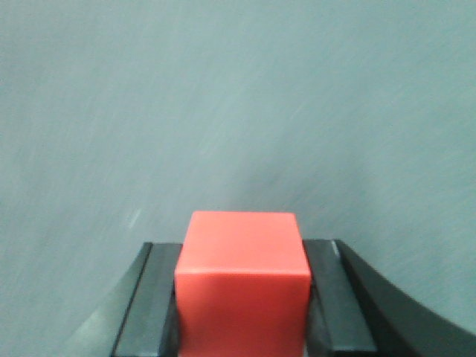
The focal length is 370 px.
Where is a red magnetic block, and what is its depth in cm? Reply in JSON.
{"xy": [243, 273], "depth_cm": 8.9}
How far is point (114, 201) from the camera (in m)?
0.26
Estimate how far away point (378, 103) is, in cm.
27.0
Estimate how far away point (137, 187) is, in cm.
26.3
